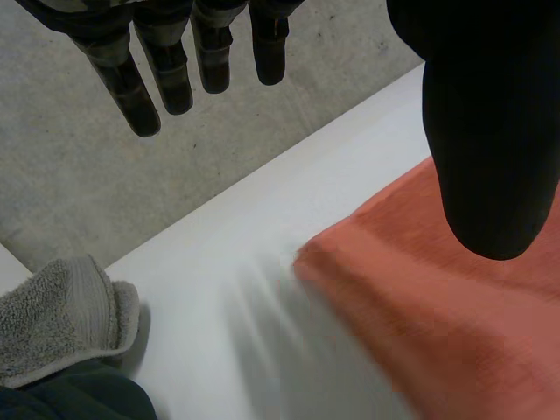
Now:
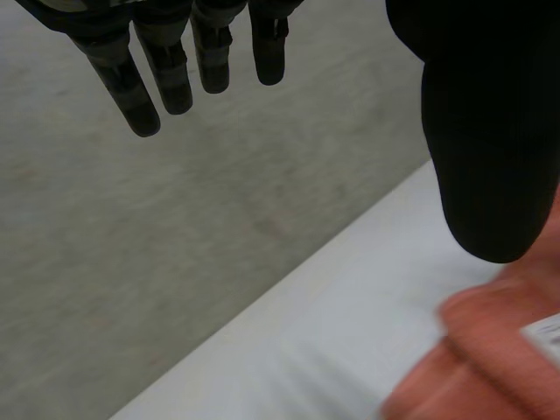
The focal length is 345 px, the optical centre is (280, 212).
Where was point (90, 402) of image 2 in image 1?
[131, 224]
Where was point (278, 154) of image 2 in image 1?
out of view
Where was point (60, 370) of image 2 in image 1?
[103, 192]
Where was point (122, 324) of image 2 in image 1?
[157, 157]
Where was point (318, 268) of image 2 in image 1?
[350, 120]
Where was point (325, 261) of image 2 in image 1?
[358, 114]
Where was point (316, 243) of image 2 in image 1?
[349, 101]
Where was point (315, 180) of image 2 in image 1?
[357, 31]
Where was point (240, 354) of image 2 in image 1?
[270, 186]
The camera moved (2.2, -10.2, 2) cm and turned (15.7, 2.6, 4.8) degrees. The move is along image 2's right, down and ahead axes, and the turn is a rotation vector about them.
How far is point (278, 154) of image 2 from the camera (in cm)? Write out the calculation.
In image 1: out of view, so can't triangulate
Estimated depth ≈ 69.1 cm
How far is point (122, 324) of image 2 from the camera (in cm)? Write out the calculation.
In image 1: (157, 157)
Lens distortion: small
With the camera's turn undone = (157, 157) rotated by (-15.7, -2.6, -4.8) degrees = (139, 263)
Parallax in y = 263 - 324 = -61 px
Pixels from centre = 263 - 212 = 51 px
Depth = (focal length × move down - pixels from centre × move ahead) / parallax = (345 × (-10.2) - 51 × 2) / (-61) = (-3519 - 102) / (-61) = -3621 / (-61) = 59.4 cm
